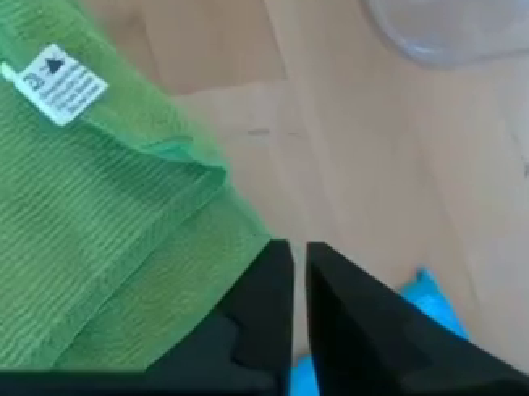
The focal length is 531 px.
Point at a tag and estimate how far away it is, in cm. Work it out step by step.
Location: (53, 83)
Opposite edges: (29, 102), (72, 56)
Span in the image = sqrt((72 - 29)**2 + (102 - 56)**2) = 63 px
Real span ~ 1.8 cm
Distance = focal length * real span / span in the image = 531 * 1.8 / 63 = 15.2 cm
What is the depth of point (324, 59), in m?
0.201
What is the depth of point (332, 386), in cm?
8.5
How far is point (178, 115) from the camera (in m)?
0.163
